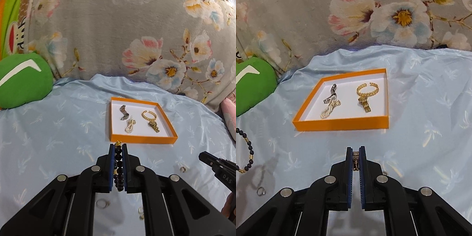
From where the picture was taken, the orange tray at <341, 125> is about 274 millimetres away.
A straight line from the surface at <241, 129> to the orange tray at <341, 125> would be 402 millimetres long.
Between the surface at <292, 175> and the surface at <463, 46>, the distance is 664 millimetres.
